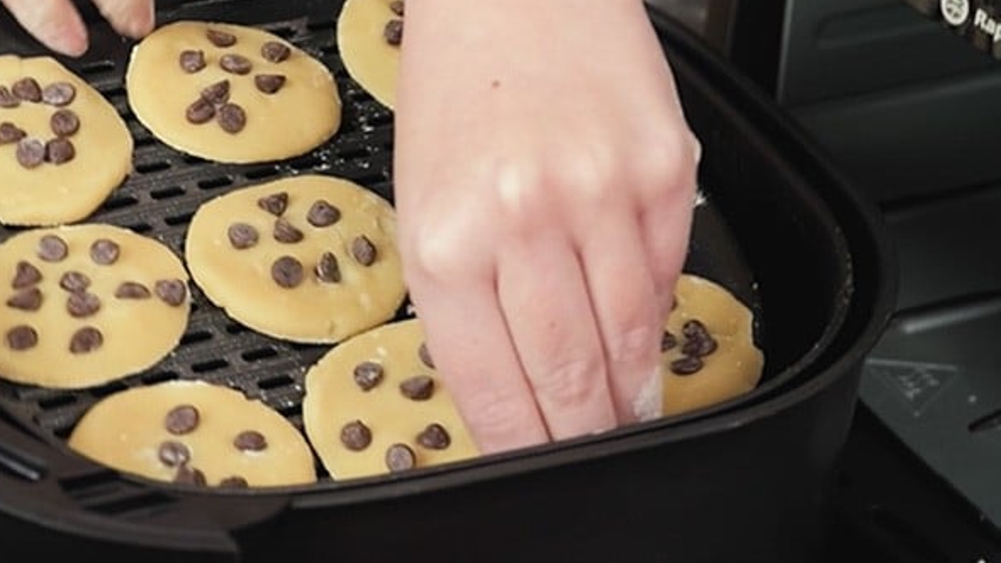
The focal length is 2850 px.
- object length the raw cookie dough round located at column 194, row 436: 2.4 in.
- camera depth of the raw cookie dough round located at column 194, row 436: 29.6 in.
